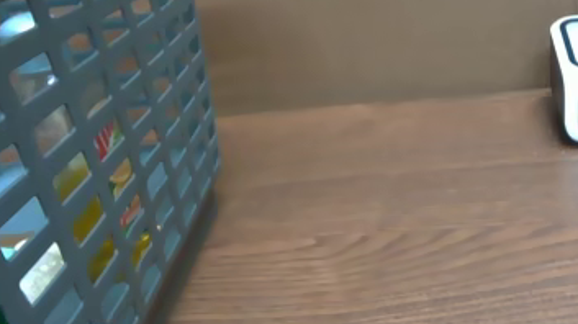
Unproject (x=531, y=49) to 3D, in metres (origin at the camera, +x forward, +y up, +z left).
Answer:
(0.558, 0.125, -0.269)

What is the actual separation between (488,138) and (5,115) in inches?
16.16

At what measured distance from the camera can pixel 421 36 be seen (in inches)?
22.91

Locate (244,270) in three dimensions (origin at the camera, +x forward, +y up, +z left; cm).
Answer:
(39.5, -7.9, 3.0)

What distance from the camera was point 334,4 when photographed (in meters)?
0.589

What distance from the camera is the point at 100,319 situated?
260 millimetres

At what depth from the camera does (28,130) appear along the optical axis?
21.9 centimetres

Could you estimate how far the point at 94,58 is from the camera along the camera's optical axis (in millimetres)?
265

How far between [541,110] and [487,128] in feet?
0.227

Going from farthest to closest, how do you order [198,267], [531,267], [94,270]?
1. [198,267]
2. [531,267]
3. [94,270]

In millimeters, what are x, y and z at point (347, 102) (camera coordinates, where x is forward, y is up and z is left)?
(638, 72, -73)

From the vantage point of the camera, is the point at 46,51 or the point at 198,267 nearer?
the point at 46,51

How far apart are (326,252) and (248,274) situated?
0.058 m

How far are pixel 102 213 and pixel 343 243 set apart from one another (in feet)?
0.608

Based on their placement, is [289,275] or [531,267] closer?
[531,267]

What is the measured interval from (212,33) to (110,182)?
39.1cm

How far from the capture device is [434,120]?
0.553m

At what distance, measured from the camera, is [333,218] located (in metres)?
0.431

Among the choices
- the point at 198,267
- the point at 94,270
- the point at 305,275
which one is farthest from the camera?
the point at 198,267

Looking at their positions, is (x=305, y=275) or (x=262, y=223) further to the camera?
(x=262, y=223)

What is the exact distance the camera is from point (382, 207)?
1.413 ft

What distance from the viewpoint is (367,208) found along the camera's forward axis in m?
0.432

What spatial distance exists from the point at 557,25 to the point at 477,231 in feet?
0.814
